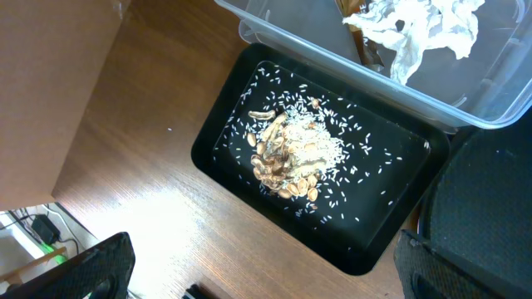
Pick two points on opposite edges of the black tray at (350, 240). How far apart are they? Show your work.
Physical size: about 28.1 cm
Edge pixels: (216, 102), (410, 211)
Size in the image = sqrt((410 - 216)^2 + (211 - 102)^2) = 223 px
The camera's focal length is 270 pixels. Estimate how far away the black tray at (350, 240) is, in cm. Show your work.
Depth = focal length * physical size / size in the image = 270 * 28.1 / 223 = 34.0 cm
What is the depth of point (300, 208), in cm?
36.2
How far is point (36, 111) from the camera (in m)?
0.430
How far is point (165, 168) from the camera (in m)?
0.443
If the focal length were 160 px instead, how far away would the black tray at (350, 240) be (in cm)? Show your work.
Depth = focal length * physical size / size in the image = 160 * 28.1 / 223 = 20.2 cm
